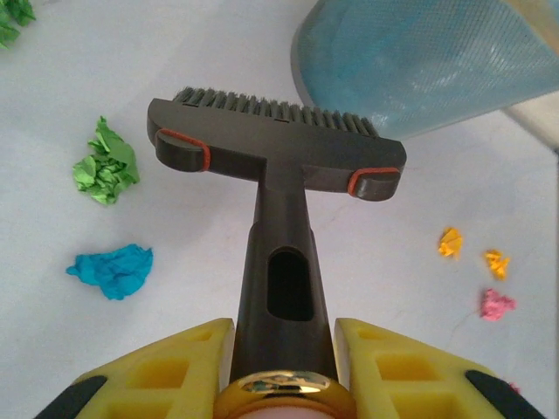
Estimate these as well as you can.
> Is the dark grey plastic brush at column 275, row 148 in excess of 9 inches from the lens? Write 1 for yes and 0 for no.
0
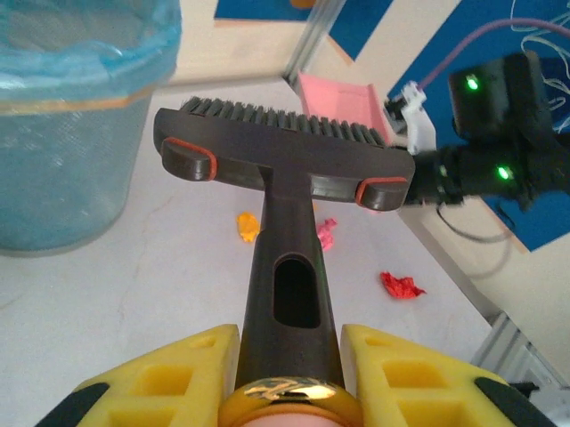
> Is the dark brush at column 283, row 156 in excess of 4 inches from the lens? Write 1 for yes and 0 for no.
1
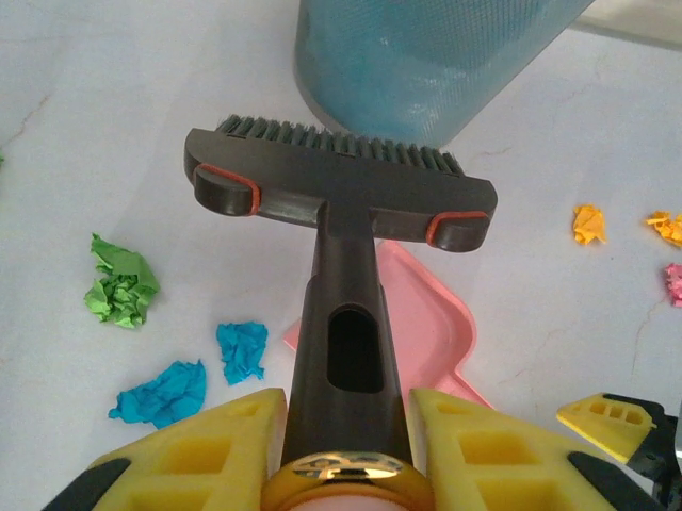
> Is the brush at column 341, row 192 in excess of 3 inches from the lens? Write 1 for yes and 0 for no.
1
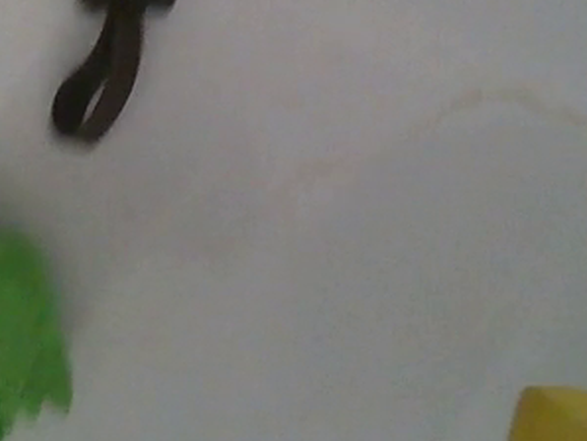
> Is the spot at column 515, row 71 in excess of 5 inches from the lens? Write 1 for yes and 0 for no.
1
